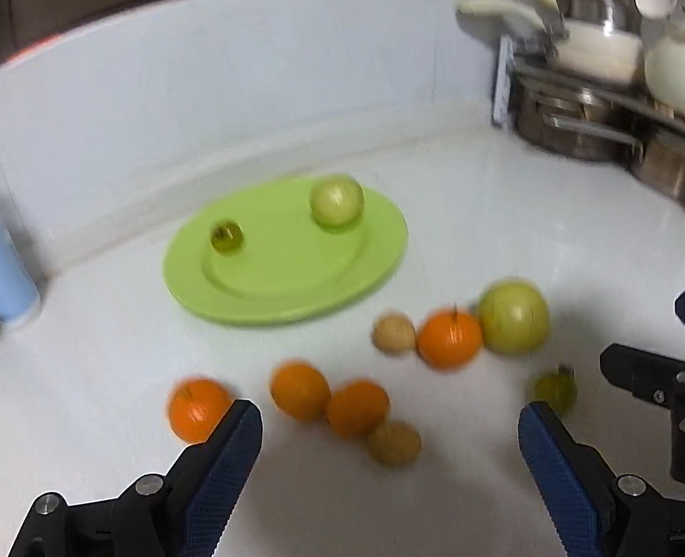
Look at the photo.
In this picture, how far from the camera is the pale green apple located at (337, 203) in centimeters?

35.5 cm

Next: the small dark green fruit located at (227, 237) or the green plate located at (272, 302), which is closer to the camera?

the green plate

What's the z-distance of the white counter located at (460, 224) from the camera in centimeters?

38.4 cm

How far into the scene is the point at (370, 514), counting from the camera in centimeters?

17.7 cm

